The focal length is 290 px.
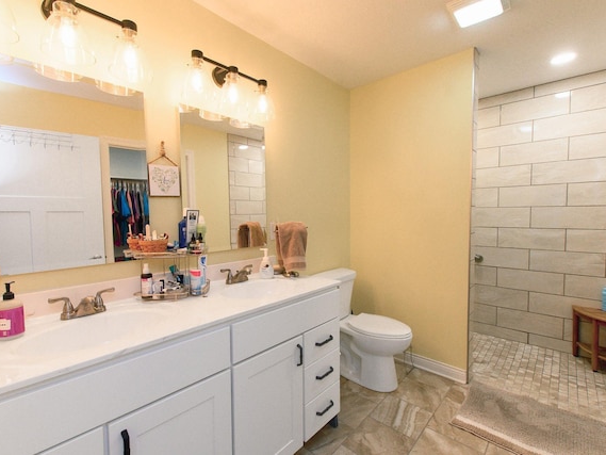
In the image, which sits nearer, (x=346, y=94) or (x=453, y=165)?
(x=453, y=165)

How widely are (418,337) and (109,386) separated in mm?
2238

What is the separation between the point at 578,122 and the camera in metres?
2.50

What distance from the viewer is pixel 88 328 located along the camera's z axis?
44.3 inches

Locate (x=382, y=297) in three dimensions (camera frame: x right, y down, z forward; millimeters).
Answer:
(714, 630, 2621)

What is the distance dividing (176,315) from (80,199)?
67 centimetres

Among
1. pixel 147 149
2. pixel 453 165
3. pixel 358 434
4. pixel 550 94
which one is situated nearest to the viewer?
pixel 147 149

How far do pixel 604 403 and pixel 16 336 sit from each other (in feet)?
10.4

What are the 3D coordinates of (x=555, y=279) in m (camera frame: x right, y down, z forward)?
(2.25, 0.47, 2.63)

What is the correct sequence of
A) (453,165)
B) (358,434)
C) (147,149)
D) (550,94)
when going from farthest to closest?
(550,94), (453,165), (358,434), (147,149)

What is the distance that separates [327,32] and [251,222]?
4.30ft

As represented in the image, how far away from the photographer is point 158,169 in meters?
1.46

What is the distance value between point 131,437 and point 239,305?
555 millimetres

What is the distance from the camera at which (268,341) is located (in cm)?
130

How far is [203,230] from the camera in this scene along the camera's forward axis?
1.58m

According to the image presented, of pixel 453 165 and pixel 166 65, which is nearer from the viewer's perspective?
pixel 166 65

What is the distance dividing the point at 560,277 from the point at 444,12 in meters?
2.41

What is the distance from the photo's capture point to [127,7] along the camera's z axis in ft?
4.40

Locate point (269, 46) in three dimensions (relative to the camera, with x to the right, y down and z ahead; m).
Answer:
(-0.23, -1.25, 2.00)

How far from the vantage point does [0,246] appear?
3.55ft

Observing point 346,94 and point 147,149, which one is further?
point 346,94

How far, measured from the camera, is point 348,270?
101 inches

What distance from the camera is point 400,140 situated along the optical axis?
2449mm
